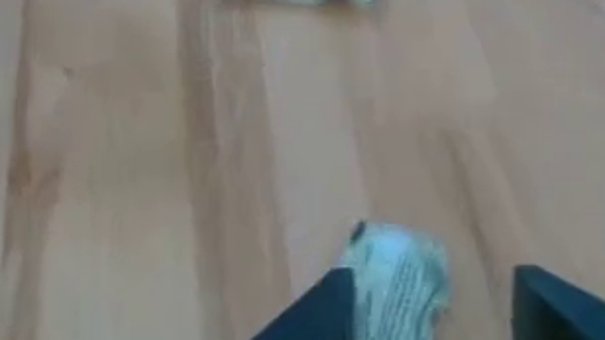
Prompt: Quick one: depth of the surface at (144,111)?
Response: 188 millimetres

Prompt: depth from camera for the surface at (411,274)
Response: 154 millimetres

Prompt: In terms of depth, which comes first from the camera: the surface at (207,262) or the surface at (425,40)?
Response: the surface at (207,262)

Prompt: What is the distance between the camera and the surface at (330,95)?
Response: 189 millimetres

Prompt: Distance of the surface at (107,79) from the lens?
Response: 195 millimetres

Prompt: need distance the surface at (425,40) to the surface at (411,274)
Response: 81 millimetres

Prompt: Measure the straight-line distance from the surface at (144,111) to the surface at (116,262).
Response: 47 millimetres

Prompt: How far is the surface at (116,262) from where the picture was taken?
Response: 164 millimetres

